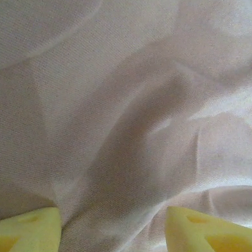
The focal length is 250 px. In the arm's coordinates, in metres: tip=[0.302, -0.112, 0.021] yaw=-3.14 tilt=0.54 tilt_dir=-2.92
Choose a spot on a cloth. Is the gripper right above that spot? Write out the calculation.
Cloth: pixel (93, 99)
Spot straight below the gripper: (99, 206)
Gap right in the picture ≈ -0.002 m
Gap up in the picture ≈ 0.044 m
Picture right, in the arm's axes = (cos(yaw), sin(yaw)) = (cos(-3.14), sin(-3.14)) = (-1.000, -0.002)
Picture up, in the arm's axes = (-sin(yaw), cos(yaw)) = (0.002, -1.000)
Move = gap right × picture right + gap up × picture up = -0.002 × (-1.000, -0.002) + 0.044 × (0.002, -1.000) = (0.002, -0.044) m
Target = tip + move = (0.302, -0.112) + (0.002, -0.044) = (0.304, -0.156) m
Length of the move = √(0.002² + (-0.044)²) = 0.044 m
Lined up (within 0.02 m)? 0.044 ≥ 0.02, so no
